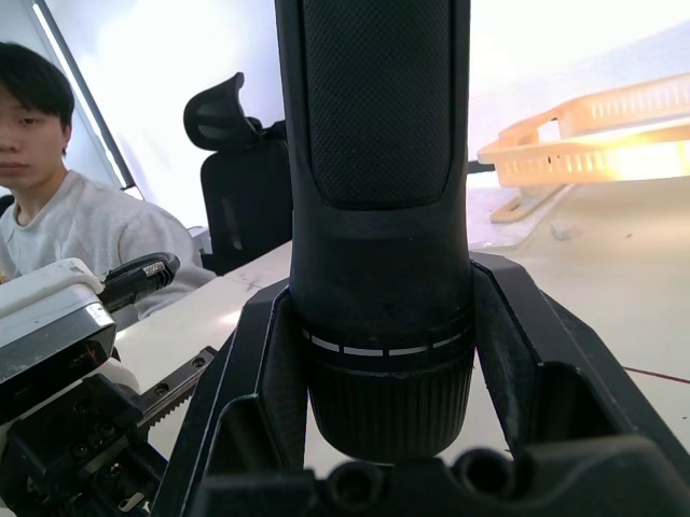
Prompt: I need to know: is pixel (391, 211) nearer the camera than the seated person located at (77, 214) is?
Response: yes

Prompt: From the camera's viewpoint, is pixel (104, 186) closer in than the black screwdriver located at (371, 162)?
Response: no

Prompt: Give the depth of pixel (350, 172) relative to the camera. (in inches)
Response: roughly 2.7 inches

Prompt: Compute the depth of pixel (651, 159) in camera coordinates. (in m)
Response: roughly 0.340 meters

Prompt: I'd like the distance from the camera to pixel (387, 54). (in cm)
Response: roughly 6.3 centimeters

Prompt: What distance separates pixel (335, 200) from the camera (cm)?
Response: roughly 7.1 centimeters

